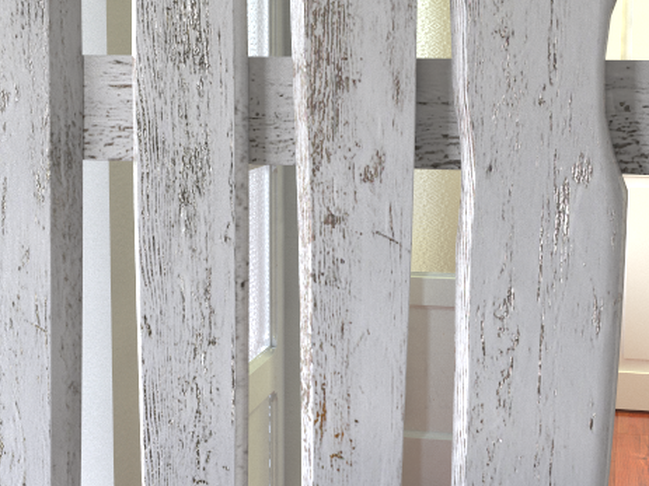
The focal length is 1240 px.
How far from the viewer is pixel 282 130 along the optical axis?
1363mm

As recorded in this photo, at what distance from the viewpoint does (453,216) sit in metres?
3.69

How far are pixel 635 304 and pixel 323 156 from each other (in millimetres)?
3608

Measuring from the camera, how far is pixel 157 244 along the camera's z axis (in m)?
1.40

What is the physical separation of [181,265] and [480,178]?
1.15ft

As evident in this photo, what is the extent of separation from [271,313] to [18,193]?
142cm

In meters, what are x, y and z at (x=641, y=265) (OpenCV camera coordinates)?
(1.21, 0.09, 4.70)

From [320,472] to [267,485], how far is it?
1.50 m

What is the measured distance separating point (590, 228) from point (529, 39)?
207 mm

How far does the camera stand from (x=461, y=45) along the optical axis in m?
1.29

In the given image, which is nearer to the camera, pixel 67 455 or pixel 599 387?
pixel 599 387

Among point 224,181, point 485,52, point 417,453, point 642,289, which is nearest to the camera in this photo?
point 485,52

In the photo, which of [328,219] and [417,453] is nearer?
[328,219]

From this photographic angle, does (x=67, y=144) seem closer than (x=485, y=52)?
No

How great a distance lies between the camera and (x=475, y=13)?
50.2 inches

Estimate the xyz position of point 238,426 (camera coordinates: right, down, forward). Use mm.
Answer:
(-95, 206, 1415)

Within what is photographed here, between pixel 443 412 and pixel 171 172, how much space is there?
253 centimetres

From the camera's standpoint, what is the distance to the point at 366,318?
4.44 ft

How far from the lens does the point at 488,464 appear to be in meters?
1.35

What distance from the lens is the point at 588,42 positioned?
125 centimetres

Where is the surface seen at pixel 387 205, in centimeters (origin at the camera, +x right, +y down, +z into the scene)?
(7, -4, 133)

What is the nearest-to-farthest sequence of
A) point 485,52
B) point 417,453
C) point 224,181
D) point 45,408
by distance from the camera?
1. point 485,52
2. point 224,181
3. point 45,408
4. point 417,453

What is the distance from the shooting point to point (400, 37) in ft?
4.25
